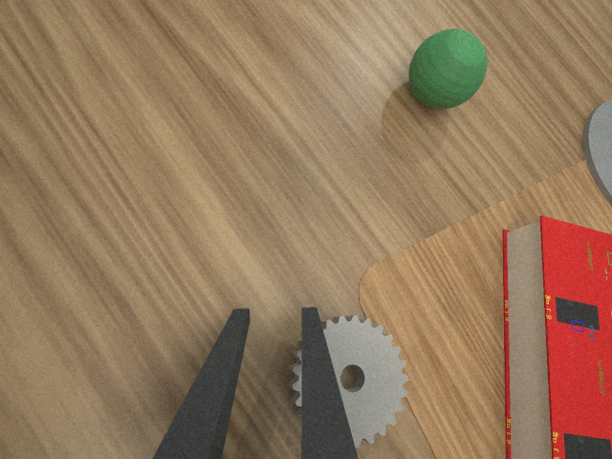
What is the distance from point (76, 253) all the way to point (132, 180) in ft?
0.125

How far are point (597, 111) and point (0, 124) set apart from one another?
33.7 centimetres

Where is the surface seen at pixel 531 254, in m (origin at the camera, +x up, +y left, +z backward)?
(-0.013, -0.112, -0.177)

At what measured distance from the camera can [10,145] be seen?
0.150 m

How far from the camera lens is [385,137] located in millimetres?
197

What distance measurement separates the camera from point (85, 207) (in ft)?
0.492

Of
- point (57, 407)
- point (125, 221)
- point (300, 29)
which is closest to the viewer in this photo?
point (57, 407)

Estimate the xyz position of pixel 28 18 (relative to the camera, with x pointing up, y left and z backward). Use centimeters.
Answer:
(9.9, 13.0, -16.7)

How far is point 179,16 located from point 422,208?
163 mm

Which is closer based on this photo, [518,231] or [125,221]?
[125,221]

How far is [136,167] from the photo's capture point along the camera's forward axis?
16.0 centimetres

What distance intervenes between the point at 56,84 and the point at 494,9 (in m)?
0.275

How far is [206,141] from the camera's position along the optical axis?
6.74 inches

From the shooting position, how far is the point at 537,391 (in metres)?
0.156

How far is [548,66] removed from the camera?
0.246 m

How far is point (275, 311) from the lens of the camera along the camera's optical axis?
15.7 centimetres

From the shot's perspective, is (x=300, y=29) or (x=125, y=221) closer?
(x=125, y=221)

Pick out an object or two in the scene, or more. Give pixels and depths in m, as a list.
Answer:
- gear (371, 371): 0.150 m
- ball (448, 69): 0.176 m
